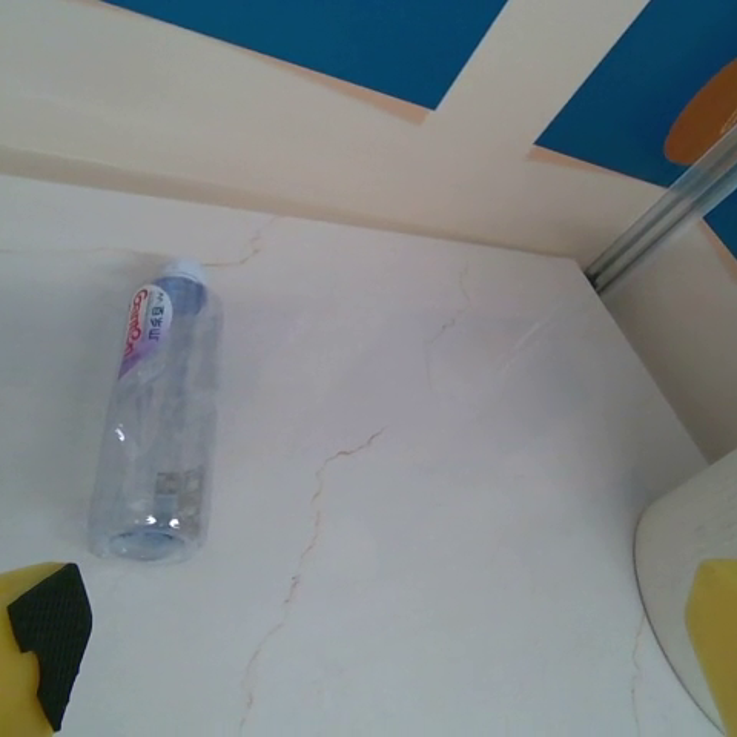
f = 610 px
If a hook dragged the printed label @ x=151, y=310 horizontally until it lined up with the picture's centre, would it move right or left?
a: left
b: right
=> b
To slide the white cap @ x=185, y=267 toward the centre of the photo, which side of it should I push, right or left?
a: right
b: left
=> b
Relative to the white cap @ x=185, y=267, is steering to the right a move away from or toward it?
a: away from
b: toward
=> a
